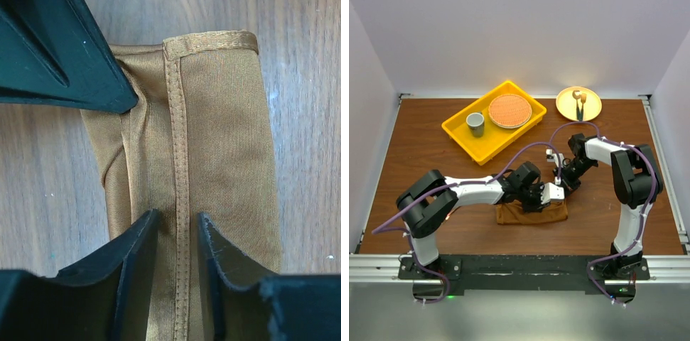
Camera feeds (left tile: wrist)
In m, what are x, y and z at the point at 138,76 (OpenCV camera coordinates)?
(-0.016, -0.049, 0.145)

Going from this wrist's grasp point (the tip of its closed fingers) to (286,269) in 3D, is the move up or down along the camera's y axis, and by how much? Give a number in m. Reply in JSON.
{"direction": "down", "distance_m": 0.033}

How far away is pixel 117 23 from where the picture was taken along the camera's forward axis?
0.156 m

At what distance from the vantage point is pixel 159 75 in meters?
0.141

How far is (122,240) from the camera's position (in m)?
0.100

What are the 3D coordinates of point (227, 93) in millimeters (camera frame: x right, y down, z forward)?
(29, -39, 138)

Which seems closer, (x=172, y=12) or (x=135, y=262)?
(x=135, y=262)

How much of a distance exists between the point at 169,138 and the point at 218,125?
0.026m

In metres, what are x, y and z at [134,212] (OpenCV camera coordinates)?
(-0.019, 0.023, 0.153)

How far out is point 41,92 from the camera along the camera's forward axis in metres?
0.119

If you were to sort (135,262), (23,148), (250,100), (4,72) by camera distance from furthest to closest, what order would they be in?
1. (23,148)
2. (250,100)
3. (4,72)
4. (135,262)

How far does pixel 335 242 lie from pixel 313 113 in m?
0.077

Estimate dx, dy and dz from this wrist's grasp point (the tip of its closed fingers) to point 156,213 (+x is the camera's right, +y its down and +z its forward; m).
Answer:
(-0.011, -0.004, -0.010)

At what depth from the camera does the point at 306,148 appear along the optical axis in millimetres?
153

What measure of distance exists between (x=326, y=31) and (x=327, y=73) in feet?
0.076

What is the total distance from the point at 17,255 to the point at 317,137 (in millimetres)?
189

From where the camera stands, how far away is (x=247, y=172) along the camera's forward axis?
144 mm

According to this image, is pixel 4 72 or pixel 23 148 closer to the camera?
pixel 4 72

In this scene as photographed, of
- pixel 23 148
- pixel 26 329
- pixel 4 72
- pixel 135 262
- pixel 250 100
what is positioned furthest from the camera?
pixel 23 148

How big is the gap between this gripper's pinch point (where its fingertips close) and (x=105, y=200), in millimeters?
45

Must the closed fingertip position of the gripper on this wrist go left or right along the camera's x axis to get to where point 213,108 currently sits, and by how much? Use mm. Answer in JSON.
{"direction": "right", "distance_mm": 18}

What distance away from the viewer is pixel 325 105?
151mm

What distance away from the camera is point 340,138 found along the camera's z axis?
0.497 ft

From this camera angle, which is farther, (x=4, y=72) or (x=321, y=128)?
(x=321, y=128)

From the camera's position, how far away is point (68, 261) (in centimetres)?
16.7

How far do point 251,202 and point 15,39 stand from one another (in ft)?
0.410

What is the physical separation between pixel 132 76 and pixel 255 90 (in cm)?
6.4
